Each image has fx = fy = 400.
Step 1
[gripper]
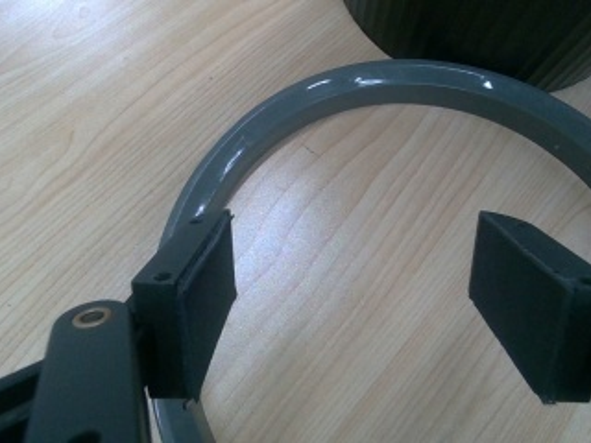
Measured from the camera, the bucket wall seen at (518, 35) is 7.5 inches away.
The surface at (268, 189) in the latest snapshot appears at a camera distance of 8.1 inches.
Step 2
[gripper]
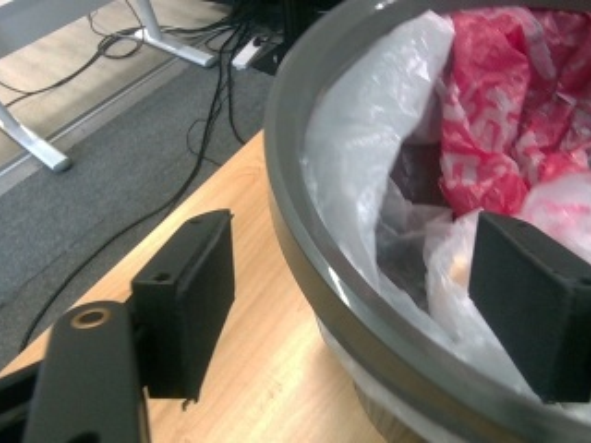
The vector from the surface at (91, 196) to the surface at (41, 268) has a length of 11.2 inches.
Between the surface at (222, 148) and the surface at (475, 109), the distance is 52.3 inches.
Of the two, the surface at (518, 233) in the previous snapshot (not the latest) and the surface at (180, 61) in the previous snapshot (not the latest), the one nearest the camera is the surface at (518, 233) in the previous snapshot (not the latest).
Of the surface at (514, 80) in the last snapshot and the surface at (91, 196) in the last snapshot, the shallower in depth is the surface at (514, 80) in the last snapshot.
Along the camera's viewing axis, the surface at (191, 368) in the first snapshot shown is 3.0 inches out.
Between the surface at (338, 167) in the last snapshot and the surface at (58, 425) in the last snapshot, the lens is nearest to the surface at (58, 425) in the last snapshot.
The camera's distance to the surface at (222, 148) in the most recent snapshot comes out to 58.6 inches.
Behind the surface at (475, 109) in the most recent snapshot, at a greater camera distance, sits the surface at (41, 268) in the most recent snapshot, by 40.6 inches.
